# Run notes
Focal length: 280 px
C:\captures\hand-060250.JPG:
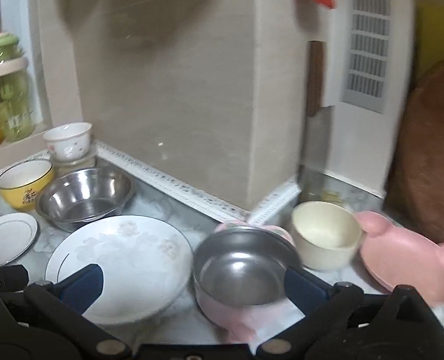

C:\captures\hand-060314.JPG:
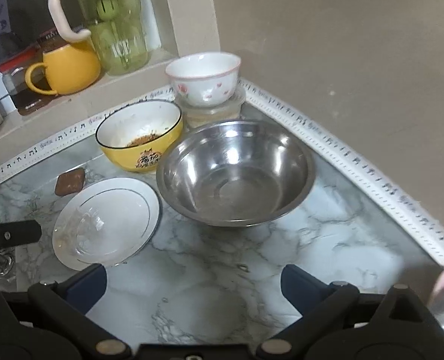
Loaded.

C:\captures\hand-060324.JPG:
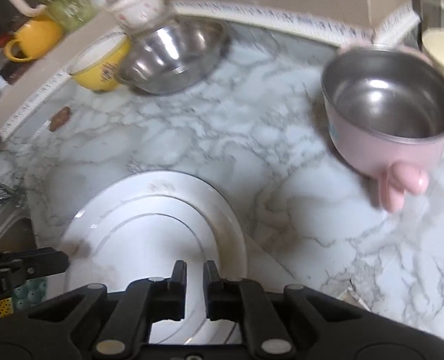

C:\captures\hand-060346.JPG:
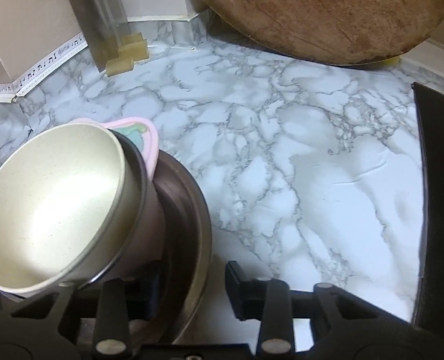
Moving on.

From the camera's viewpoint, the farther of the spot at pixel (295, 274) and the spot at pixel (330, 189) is the spot at pixel (330, 189).
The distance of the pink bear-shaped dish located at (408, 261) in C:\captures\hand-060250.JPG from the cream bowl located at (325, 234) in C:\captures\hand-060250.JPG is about 15.8 centimeters.
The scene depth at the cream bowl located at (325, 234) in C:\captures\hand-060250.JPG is 41.9 centimeters.
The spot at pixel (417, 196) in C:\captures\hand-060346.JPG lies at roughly 22.1 centimeters from the camera.
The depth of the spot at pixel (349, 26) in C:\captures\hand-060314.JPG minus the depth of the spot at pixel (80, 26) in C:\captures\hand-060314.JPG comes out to -12.3 centimeters.
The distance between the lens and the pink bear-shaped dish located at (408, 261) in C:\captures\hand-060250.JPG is 37.3 centimeters.
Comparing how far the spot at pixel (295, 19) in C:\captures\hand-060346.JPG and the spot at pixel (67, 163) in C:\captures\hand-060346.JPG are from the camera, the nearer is the spot at pixel (67, 163) in C:\captures\hand-060346.JPG.
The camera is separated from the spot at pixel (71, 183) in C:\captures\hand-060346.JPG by 15.8 centimeters.
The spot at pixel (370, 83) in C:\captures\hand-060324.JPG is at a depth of 22.4 centimeters.
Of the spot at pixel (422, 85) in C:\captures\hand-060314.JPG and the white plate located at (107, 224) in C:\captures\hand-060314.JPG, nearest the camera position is the spot at pixel (422, 85) in C:\captures\hand-060314.JPG.
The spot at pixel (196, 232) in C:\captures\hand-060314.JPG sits 32.3 centimeters from the camera.
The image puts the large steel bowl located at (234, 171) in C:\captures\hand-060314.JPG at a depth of 39.0 centimeters.
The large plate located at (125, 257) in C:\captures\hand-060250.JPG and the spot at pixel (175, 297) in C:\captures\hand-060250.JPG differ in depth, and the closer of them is the spot at pixel (175, 297) in C:\captures\hand-060250.JPG.
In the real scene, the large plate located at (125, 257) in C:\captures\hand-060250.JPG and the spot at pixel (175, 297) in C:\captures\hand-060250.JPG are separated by 10.7 centimeters, point to point.
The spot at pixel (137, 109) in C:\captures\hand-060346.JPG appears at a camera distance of 32.6 centimeters.
